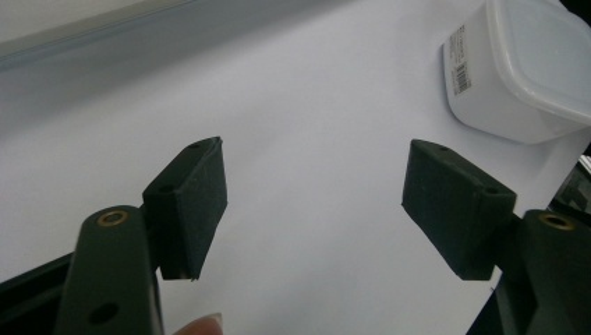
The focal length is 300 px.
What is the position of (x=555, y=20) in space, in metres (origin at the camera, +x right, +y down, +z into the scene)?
(0.221, -0.125, 0.256)

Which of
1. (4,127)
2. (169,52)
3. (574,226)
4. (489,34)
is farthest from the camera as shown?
(489,34)

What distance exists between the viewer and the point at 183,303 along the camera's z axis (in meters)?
0.162

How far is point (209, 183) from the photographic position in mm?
91

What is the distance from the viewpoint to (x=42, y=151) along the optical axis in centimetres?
16.3

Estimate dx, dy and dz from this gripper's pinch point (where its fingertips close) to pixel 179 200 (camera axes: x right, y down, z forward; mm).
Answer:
(-32, 12, -37)

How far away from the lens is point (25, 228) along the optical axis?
0.150m

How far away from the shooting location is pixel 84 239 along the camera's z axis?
63 millimetres

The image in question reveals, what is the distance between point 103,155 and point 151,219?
0.126m

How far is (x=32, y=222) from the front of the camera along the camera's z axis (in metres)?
0.151

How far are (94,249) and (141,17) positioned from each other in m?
0.198

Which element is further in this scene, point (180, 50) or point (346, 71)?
point (346, 71)

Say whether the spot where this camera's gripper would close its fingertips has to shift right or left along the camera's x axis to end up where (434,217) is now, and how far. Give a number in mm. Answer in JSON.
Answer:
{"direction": "right", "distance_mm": 39}

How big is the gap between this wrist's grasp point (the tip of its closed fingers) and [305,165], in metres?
0.106

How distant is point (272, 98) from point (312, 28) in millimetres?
81

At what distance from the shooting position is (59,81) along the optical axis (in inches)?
6.94

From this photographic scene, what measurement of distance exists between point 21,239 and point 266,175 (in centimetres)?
13.1

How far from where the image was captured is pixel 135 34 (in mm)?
201

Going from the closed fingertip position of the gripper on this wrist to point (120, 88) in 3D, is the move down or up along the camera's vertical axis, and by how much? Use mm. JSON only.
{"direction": "up", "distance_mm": 44}

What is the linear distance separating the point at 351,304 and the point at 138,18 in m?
0.237

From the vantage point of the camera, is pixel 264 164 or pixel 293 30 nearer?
pixel 264 164

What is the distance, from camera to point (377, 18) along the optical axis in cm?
28.5

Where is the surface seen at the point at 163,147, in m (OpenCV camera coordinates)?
(-0.081, -0.013, 0.185)

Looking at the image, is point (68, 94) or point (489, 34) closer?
point (68, 94)

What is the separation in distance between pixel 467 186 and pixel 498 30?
0.222 metres

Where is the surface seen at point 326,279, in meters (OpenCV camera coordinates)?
(0.020, 0.071, 0.192)

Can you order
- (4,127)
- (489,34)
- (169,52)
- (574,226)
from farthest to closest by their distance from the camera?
(489,34) > (169,52) > (4,127) > (574,226)
